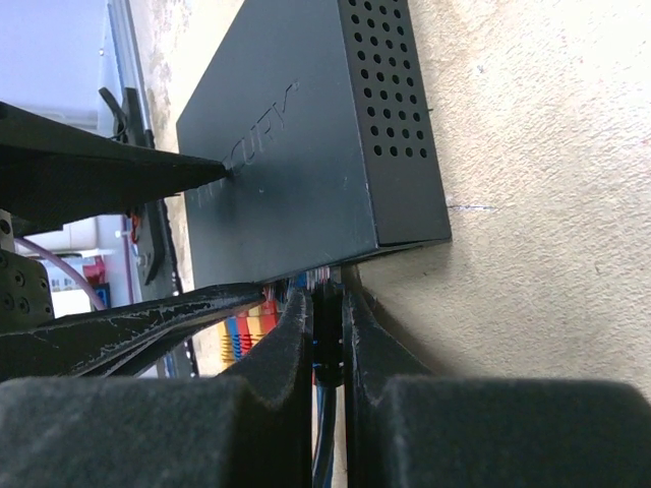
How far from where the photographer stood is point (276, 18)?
0.444 ft

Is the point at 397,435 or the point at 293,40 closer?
the point at 397,435

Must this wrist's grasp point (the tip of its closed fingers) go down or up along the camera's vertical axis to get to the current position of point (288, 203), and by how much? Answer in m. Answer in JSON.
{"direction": "up", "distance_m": 0.041}

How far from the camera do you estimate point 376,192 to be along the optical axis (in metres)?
0.10

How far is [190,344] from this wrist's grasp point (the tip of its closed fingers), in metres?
0.23

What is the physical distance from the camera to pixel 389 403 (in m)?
0.03

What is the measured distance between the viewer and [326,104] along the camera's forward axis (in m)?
0.12

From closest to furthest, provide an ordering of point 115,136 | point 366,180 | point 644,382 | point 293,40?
1. point 644,382
2. point 366,180
3. point 293,40
4. point 115,136

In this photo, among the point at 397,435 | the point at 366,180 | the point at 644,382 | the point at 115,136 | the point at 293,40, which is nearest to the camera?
the point at 397,435

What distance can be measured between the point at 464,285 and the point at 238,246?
0.316ft

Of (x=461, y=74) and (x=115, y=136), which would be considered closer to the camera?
(x=461, y=74)

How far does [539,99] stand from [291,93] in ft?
0.23

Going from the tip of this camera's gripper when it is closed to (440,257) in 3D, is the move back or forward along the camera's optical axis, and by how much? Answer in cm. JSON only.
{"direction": "back", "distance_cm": 3.0}

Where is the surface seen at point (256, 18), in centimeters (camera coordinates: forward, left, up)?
(14.8, 2.3, 7.5)

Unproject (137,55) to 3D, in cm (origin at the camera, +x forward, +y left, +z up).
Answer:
(45.9, 19.3, 19.4)

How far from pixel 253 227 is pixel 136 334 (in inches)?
2.15

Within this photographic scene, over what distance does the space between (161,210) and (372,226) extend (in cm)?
33.6

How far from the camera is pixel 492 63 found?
0.10 meters

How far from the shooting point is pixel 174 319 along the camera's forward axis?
0.457ft

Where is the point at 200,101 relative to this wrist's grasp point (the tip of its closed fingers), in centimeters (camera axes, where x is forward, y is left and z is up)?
(5.5, 5.8, 9.3)

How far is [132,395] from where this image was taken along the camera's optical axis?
33mm

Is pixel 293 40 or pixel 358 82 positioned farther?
pixel 293 40

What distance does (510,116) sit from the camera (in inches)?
3.84

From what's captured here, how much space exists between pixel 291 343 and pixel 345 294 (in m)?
0.04

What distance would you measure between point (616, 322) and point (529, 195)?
0.101 feet

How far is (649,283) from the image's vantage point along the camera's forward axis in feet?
0.25

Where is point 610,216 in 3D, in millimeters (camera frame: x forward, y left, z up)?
(81, -53, 5)
